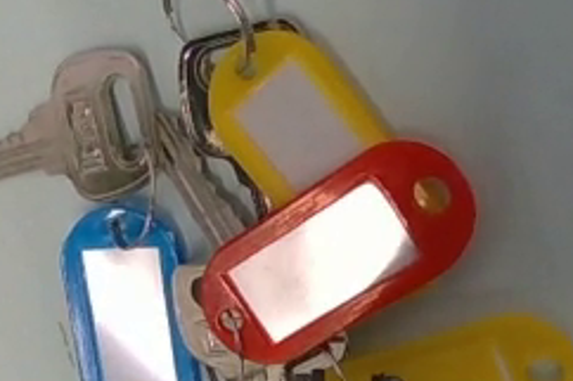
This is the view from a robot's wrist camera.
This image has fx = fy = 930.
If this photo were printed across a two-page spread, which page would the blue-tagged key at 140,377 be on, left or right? left
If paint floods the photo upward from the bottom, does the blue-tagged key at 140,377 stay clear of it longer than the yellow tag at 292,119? no
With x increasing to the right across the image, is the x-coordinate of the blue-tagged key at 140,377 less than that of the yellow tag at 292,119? yes
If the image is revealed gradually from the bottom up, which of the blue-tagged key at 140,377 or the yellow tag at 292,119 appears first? the blue-tagged key
